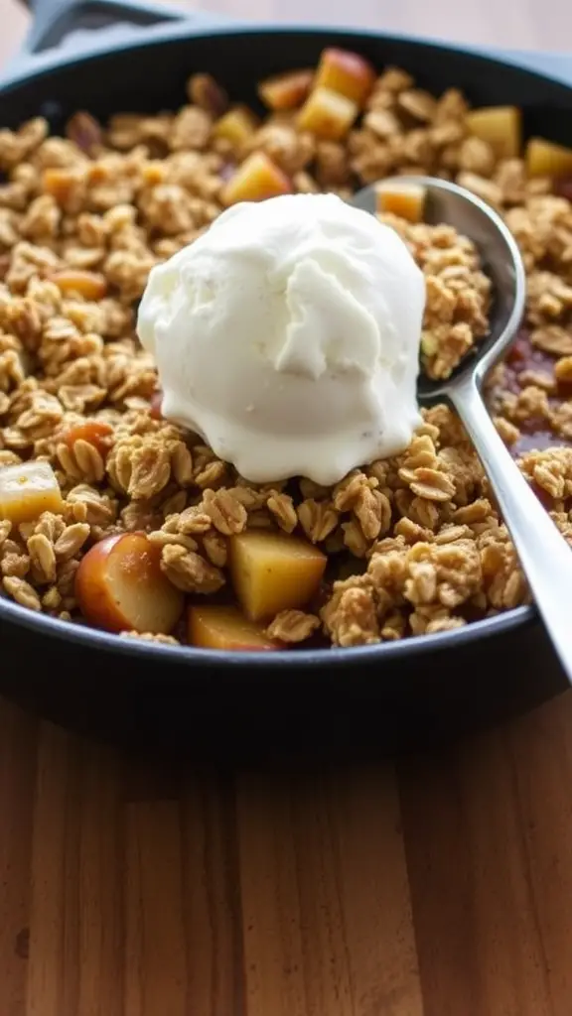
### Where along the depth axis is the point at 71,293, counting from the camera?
The depth is 47.4 cm.

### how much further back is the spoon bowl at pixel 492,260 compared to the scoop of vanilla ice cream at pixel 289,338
Close to 6.8 cm.

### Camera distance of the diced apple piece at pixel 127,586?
The camera is 40.3 cm from the diced apple piece at pixel 127,586.

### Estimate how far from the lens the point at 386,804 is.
Depth: 41.6 cm.

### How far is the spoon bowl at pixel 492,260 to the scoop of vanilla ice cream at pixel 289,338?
Around 8.7 cm.

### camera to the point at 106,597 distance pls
About 40.1 cm from the camera.

